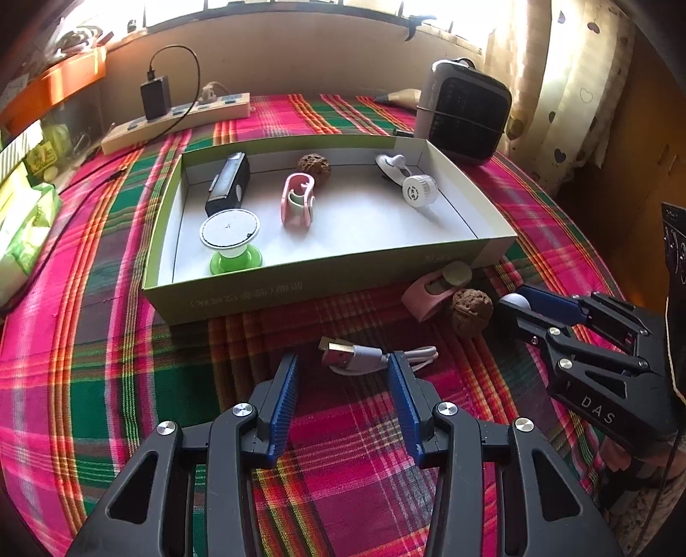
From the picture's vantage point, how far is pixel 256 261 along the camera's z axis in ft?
0.494

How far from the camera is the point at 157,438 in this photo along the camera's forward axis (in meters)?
0.057

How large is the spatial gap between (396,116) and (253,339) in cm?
43.5

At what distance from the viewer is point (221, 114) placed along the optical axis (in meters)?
0.284

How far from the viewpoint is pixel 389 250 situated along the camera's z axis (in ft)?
0.422

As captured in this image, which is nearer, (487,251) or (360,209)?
(487,251)

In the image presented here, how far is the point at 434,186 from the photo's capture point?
0.639 feet

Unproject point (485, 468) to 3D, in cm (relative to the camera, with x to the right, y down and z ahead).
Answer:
(7.7, 9.6, 10.3)

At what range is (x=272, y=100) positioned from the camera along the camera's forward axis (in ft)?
1.196

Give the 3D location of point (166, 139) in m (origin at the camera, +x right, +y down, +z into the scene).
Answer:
(-0.243, -0.210, 0.259)

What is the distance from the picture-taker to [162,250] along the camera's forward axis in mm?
126

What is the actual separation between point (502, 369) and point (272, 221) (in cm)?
18.3

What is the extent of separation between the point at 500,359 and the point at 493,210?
114 millimetres

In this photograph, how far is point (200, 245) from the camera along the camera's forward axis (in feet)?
0.517

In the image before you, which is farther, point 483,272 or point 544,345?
point 483,272

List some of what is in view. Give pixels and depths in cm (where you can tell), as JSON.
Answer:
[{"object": "shallow green cardboard box", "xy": [299, 288], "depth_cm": 13.3}, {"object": "cable", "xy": [360, 357]}]

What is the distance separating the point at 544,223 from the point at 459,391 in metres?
0.269

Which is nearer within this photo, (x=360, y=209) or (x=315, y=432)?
(x=315, y=432)
